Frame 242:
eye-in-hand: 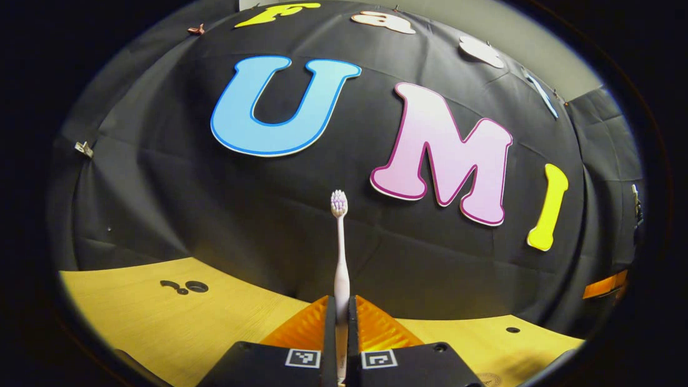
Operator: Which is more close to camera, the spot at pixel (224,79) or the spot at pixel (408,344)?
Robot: Looks like the spot at pixel (408,344).
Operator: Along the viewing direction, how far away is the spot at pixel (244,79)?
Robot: 38.2 cm.
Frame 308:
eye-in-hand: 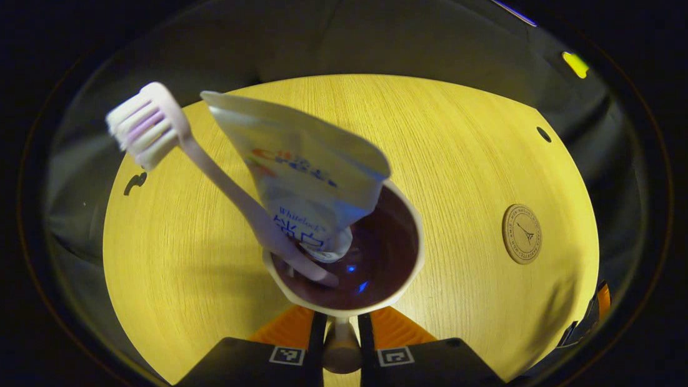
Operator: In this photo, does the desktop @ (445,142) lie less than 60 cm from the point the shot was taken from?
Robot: yes
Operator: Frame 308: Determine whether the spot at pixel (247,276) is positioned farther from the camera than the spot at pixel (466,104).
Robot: no
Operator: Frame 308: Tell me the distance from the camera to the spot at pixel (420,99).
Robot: Looks like 28.8 cm.
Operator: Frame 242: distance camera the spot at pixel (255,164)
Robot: Estimated at 39.3 cm.
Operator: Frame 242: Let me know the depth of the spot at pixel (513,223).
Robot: Roughly 37.4 cm.
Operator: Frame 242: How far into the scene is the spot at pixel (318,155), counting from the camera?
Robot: About 39.2 cm from the camera.
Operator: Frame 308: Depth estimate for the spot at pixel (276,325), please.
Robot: 7.6 cm from the camera.
